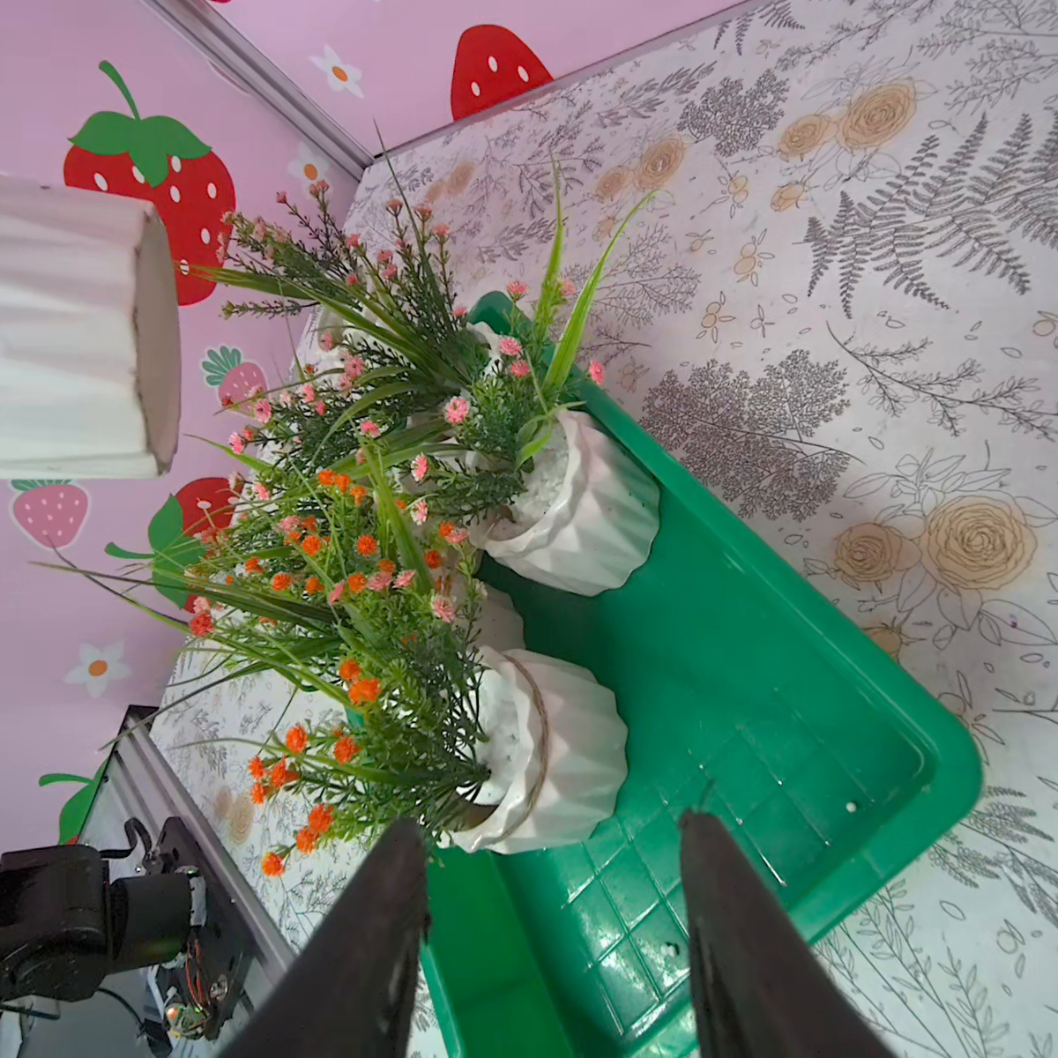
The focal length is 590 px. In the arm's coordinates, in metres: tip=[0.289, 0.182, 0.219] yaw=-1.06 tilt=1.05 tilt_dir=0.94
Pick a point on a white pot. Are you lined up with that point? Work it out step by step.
White pot: at (578, 548)
Spot straight below the gripper: (846, 838)
Error right in the image ≈ -0.090 m
Error up in the image ≈ 0.123 m
Image right, in the arm's axes = (cos(yaw), sin(yaw)) = (cos(-1.06), sin(-1.06)) = (0.489, -0.872)
Image up, in the arm's axes = (-sin(yaw), cos(yaw)) = (0.872, 0.489)
Move = error right · image right + error up · image up = -0.090 · (0.489, -0.872) + 0.123 · (0.872, 0.489) = (0.063, 0.139) m
New position = tip + move = (0.289, 0.182) + (0.063, 0.139) = (0.352, 0.321) m
Distance to move = √(0.063² + 0.139²) = 0.153 m
Lined up (within 0.02 m)? 0.153 ≥ 0.02, so no
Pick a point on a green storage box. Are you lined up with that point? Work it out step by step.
Green storage box: at (784, 733)
Spot straight below the gripper: (846, 838)
Error right in the image ≈ -0.019 m
Error up in the image ≈ 0.040 m
Image right, in the arm's axes = (cos(yaw), sin(yaw)) = (cos(-1.06), sin(-1.06)) = (0.489, -0.872)
Image up, in the arm's axes = (-sin(yaw), cos(yaw)) = (0.872, 0.489)
Move = error right · image right + error up · image up = -0.019 · (0.489, -0.872) + 0.040 · (0.872, 0.489) = (0.026, 0.036) m
New position = tip + move = (0.289, 0.182) + (0.026, 0.036) = (0.315, 0.218) m
Distance to move = √(0.026² + 0.036²) = 0.044 m
Lined up (within 0.02 m)? 0.044 ≥ 0.02, so no
